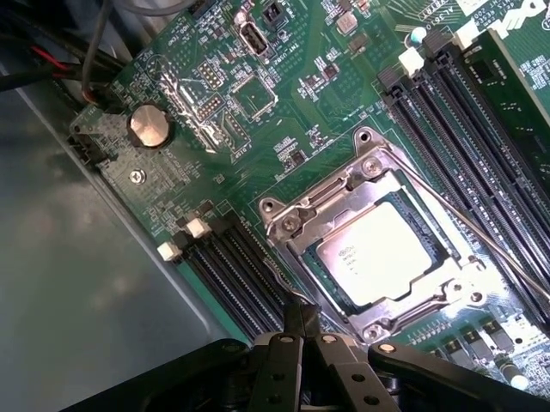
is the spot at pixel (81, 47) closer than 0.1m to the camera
nope

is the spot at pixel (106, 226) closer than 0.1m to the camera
nope

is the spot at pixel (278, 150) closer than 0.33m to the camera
yep

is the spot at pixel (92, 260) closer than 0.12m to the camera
nope

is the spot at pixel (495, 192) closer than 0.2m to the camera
yep

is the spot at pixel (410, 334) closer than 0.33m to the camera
yep

